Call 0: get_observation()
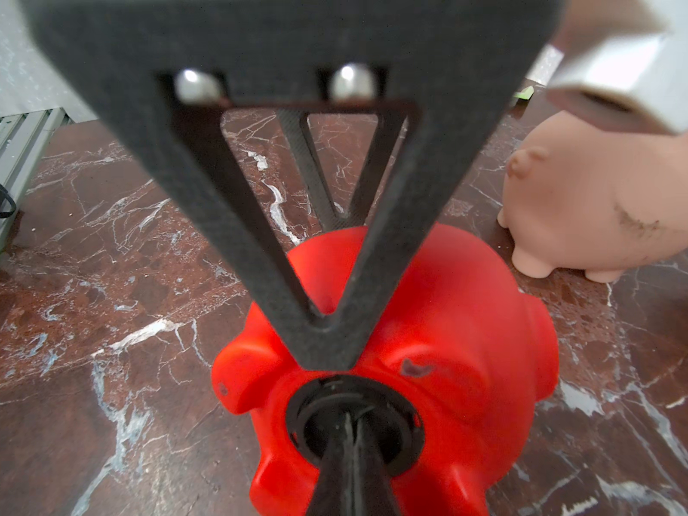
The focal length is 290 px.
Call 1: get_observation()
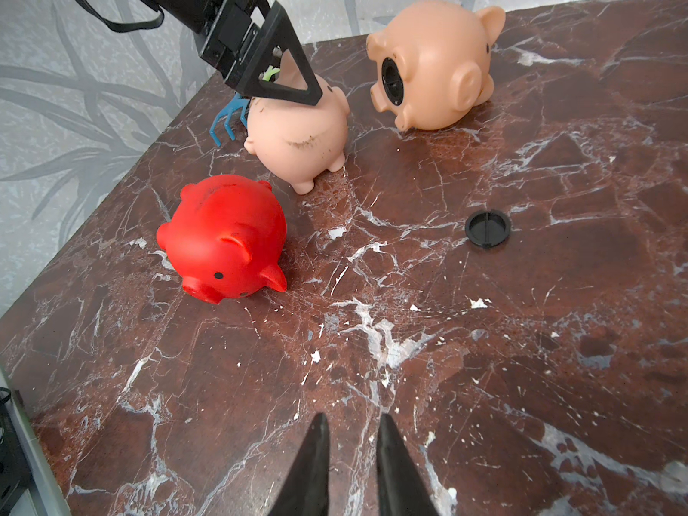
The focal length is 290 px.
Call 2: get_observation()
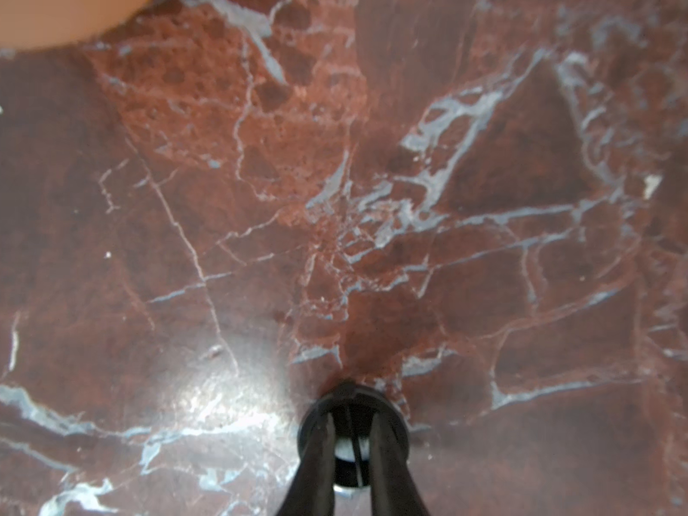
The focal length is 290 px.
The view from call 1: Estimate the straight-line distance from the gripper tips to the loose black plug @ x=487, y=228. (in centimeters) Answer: 21
